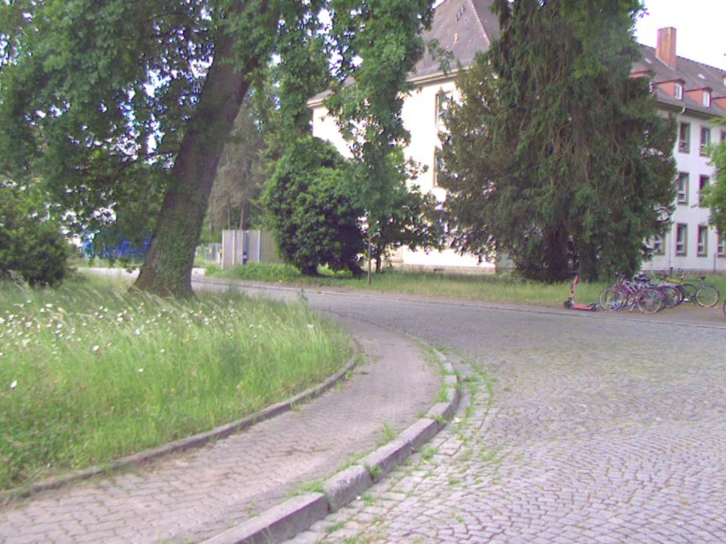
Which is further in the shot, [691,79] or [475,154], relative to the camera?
[691,79]

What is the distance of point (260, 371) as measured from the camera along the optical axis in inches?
322

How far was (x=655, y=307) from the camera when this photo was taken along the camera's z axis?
25.5m

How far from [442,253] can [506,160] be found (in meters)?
16.6

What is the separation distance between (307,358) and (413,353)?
335cm

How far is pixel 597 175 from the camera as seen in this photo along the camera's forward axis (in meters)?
30.6

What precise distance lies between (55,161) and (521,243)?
68.2ft

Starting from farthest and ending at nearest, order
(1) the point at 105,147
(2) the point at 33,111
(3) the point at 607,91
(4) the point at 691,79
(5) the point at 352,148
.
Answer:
(4) the point at 691,79
(3) the point at 607,91
(1) the point at 105,147
(2) the point at 33,111
(5) the point at 352,148

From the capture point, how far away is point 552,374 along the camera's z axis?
1107 cm

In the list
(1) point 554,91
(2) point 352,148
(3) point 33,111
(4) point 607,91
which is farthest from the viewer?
(4) point 607,91

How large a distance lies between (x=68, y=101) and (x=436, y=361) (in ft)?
23.6

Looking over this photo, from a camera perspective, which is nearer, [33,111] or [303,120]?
[303,120]

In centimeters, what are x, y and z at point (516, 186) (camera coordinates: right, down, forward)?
(576, -314, 3118)

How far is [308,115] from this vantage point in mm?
12966

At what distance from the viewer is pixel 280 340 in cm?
975

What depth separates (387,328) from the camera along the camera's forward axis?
16146mm

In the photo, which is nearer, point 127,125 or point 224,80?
point 224,80

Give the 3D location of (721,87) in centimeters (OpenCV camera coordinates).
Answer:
(2910, -1459, 6883)

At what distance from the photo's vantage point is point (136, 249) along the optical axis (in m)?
21.0

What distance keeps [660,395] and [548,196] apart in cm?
2167

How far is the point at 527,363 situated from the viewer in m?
12.1

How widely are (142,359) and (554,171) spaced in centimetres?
2588

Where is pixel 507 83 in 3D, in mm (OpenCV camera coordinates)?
(5651, -7225, 32480)
